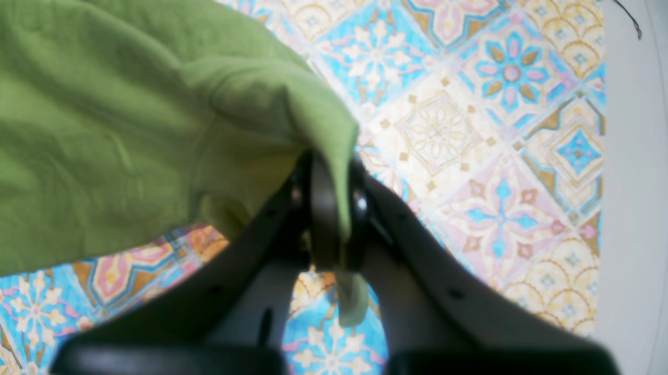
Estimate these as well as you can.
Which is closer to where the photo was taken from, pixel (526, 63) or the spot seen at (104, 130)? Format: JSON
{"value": "spot seen at (104, 130)"}
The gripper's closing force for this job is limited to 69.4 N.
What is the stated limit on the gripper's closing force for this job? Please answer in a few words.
69.4 N
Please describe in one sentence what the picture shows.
A dark gripper is holding a piece of green cloth above a colourful surface printed with decorative tile designs, with a plain pale area along the right side.
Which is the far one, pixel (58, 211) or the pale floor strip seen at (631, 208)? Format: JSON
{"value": "pale floor strip seen at (631, 208)"}
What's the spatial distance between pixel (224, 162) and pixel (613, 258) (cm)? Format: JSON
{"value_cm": 32}
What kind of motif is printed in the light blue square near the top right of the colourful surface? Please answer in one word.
Floral
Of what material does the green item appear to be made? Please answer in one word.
Fabric
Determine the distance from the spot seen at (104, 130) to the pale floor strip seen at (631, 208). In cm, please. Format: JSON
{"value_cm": 42}
